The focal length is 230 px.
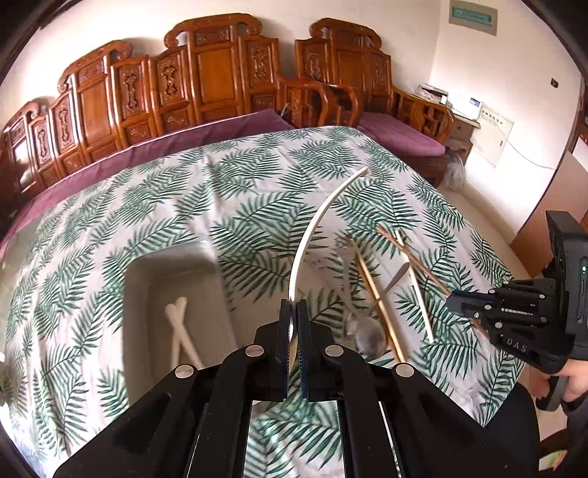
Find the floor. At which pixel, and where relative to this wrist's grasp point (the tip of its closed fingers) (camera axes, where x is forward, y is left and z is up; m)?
[486,224], offset (1.077, -1.414, 0.225)

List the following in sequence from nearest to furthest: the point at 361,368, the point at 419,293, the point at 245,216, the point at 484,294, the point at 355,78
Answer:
the point at 361,368 → the point at 484,294 → the point at 419,293 → the point at 245,216 → the point at 355,78

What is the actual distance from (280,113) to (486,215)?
64.15 inches

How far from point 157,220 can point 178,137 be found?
2.492 ft

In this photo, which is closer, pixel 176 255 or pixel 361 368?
pixel 361 368

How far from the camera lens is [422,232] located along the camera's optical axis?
361 mm

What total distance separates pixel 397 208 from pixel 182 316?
1.319 feet

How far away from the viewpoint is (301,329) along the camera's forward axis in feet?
0.306

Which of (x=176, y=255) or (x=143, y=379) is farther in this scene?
(x=176, y=255)

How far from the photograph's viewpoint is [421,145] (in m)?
0.900

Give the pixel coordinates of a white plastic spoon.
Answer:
(316, 224)

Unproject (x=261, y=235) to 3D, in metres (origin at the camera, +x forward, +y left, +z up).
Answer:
(0.338, 0.048, 0.022)

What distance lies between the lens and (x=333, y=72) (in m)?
1.032

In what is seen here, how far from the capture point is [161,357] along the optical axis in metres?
0.209

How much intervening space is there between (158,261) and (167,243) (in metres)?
0.077

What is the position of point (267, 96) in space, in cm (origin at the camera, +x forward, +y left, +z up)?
(102.8, 14.5, 84.4)

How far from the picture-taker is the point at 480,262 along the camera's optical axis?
1.056 feet

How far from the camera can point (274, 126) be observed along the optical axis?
913mm

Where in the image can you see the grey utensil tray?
(140,272)

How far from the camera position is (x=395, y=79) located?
1.201 metres
